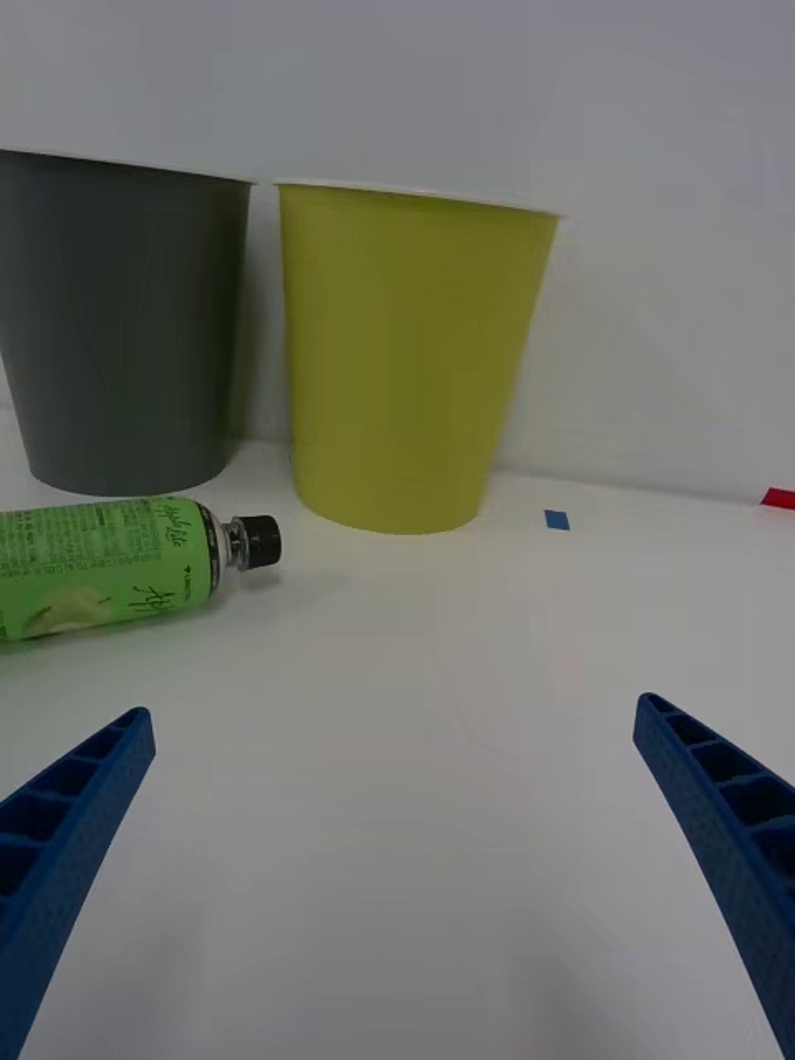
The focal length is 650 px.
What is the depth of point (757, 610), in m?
0.45
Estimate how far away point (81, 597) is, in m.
0.32
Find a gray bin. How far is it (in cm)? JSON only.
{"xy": [121, 323], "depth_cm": 43.5}
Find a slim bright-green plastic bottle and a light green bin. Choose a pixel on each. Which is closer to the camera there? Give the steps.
Slim bright-green plastic bottle: pixel (116, 567), depth ~ 32.0 cm
Light green bin: pixel (413, 356), depth ~ 42.1 cm
Comparison: 32.0 < 42.1
Answer: slim bright-green plastic bottle
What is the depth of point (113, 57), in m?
0.51
